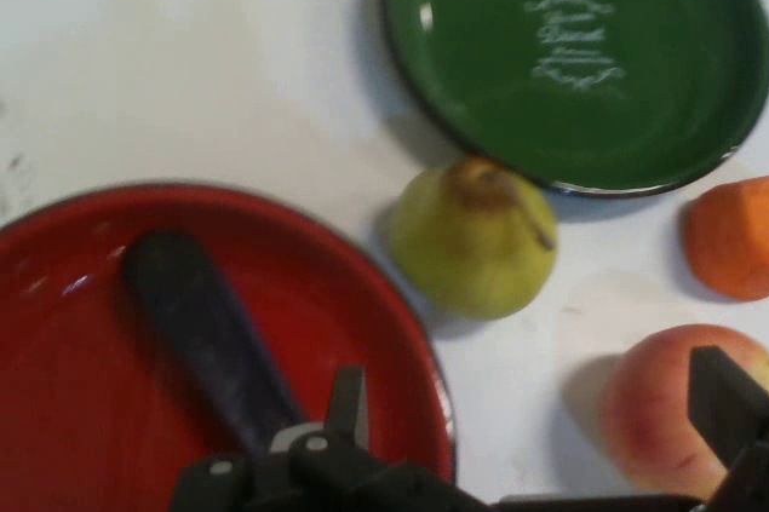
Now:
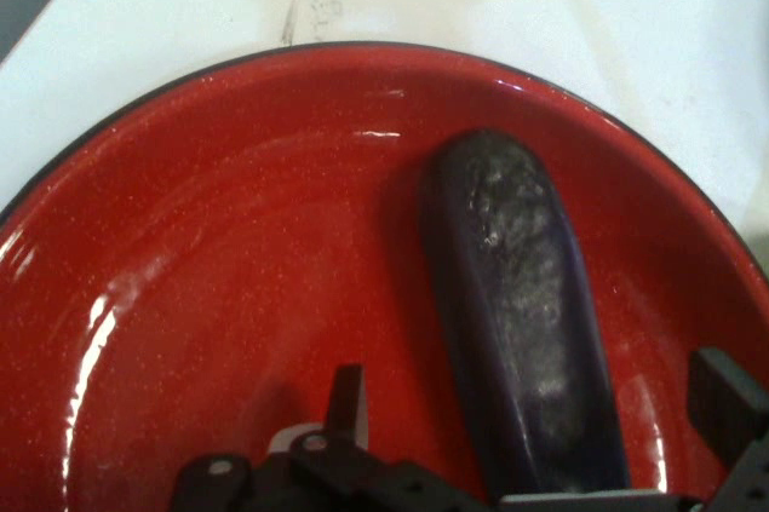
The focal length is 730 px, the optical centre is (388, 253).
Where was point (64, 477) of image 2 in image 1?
out of view
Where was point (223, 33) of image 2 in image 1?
out of view
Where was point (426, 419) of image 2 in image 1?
[187, 426]
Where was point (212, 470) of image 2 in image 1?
on the gripper
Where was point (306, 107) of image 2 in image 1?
[23, 262]
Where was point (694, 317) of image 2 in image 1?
[336, 292]
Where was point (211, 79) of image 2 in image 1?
out of view
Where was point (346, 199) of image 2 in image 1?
[83, 305]
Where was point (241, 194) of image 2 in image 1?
[6, 334]
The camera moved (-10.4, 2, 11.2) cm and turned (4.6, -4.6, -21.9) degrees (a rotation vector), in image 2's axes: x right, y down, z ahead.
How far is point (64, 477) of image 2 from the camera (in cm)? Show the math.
Match in image 1: out of view, so can't triangulate
Estimated depth ~ 19.7 cm
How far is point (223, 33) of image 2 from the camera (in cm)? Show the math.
Match in image 1: out of view, so can't triangulate
Estimated depth ~ 25.3 cm
